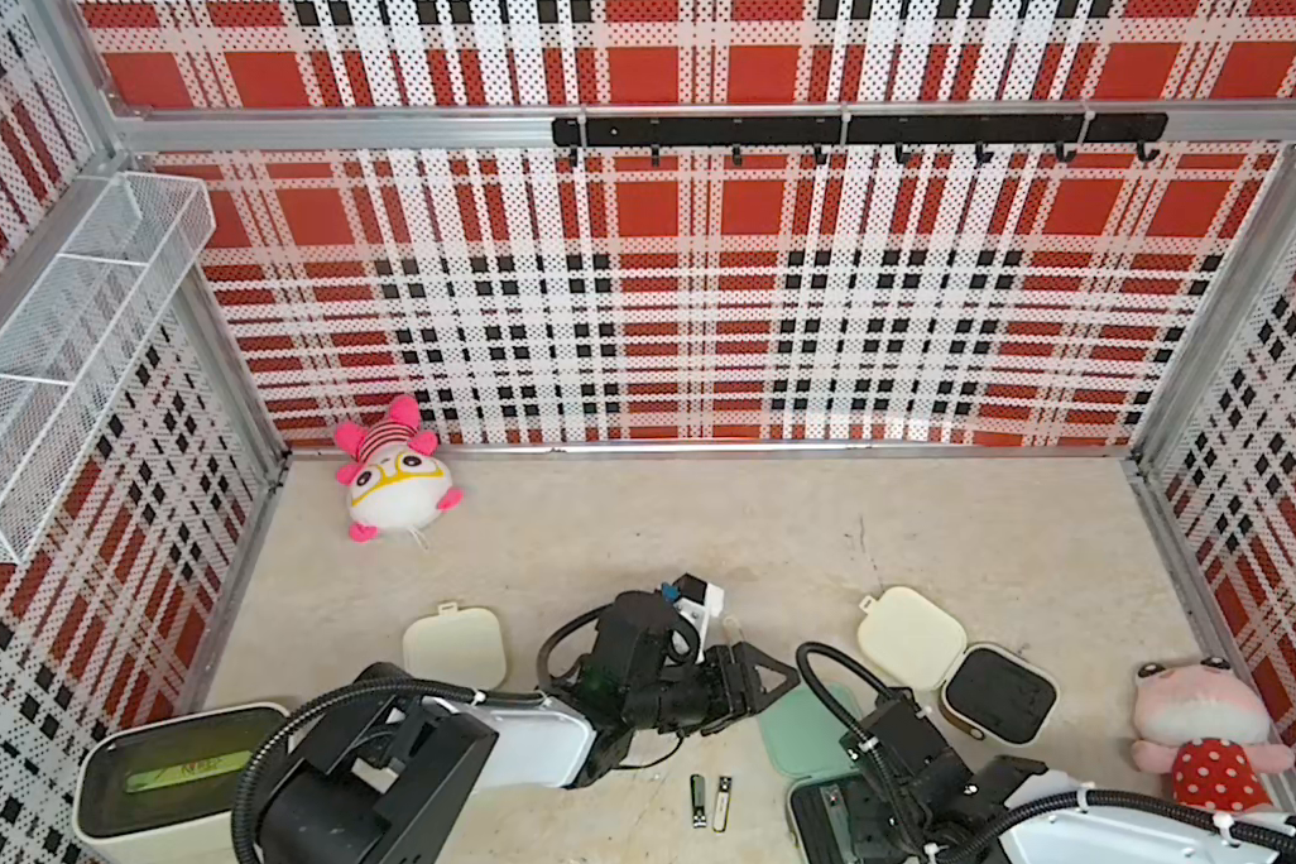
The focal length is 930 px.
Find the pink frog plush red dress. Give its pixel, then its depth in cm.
(1203, 726), 91.9 cm
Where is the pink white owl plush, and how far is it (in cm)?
(396, 476), 110.4 cm
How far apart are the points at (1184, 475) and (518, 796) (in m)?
0.934
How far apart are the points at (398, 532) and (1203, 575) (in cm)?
99.8
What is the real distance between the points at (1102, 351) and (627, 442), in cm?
62.6
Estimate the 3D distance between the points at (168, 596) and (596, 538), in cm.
48.8
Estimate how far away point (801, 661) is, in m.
0.772
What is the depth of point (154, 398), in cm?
102.1
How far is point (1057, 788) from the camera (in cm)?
61.8
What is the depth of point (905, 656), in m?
1.020
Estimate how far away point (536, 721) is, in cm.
65.2
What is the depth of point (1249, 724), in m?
0.914
